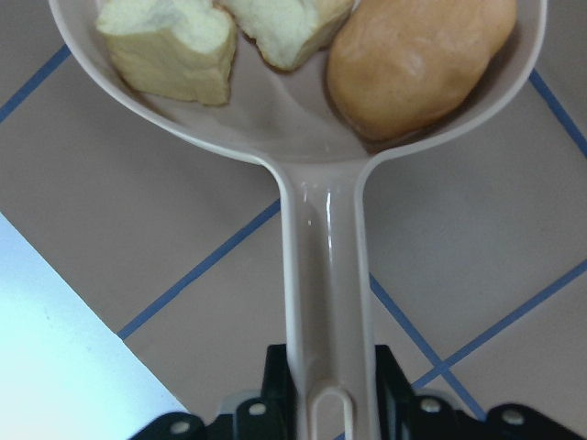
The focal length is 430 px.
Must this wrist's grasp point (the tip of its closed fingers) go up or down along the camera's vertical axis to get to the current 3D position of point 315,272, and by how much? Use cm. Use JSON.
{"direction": "up", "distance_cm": 4.0}

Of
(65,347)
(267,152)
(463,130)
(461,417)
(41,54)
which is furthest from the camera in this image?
(65,347)

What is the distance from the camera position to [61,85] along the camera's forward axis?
39.6 cm

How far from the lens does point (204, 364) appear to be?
438mm

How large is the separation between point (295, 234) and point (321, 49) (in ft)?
0.444

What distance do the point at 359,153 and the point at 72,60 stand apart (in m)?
0.315

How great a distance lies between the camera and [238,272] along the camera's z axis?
42.2 centimetres

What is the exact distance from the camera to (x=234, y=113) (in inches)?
8.88

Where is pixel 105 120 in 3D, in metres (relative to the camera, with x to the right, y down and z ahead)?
(-0.179, -0.095, 0.401)

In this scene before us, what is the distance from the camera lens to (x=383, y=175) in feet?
1.329

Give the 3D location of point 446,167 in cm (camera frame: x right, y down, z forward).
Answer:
(14.2, -5.1, 40.2)

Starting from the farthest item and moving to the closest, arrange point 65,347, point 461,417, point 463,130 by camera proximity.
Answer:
point 65,347 → point 463,130 → point 461,417

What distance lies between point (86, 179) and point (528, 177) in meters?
0.422

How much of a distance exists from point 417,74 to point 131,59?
14.1 cm

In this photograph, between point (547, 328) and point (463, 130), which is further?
point (547, 328)

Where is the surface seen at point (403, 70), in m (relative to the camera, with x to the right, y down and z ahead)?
(0.053, -0.076, 0.212)

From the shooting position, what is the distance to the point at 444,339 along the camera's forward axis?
0.429 metres

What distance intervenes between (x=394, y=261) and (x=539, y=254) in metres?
0.140

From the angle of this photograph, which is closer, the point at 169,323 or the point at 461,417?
the point at 461,417

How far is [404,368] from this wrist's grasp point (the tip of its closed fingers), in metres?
0.306

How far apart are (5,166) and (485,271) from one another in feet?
1.568

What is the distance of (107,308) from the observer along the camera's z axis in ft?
1.417

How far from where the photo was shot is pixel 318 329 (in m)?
0.143

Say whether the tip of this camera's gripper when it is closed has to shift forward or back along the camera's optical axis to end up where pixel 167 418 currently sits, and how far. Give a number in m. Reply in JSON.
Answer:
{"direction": "back", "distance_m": 0.055}

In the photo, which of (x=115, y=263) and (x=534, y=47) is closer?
(x=534, y=47)

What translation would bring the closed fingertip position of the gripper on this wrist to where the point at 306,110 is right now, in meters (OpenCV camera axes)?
(-0.007, -0.118, 0.072)

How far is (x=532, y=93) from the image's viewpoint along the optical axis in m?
0.389
